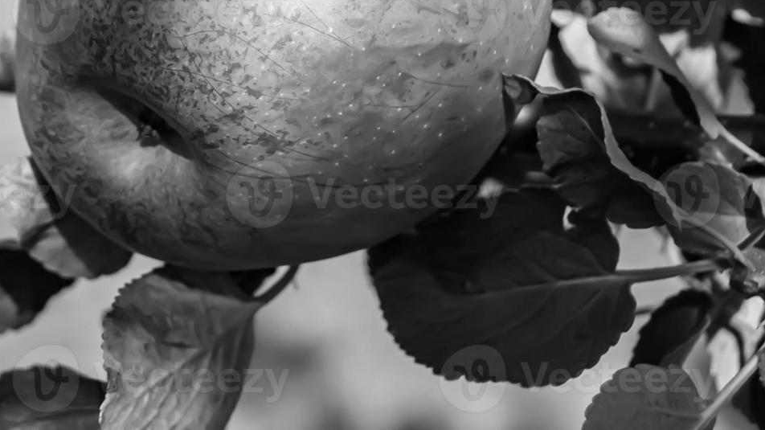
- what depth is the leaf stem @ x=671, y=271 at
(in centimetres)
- roughly 24 centimeters
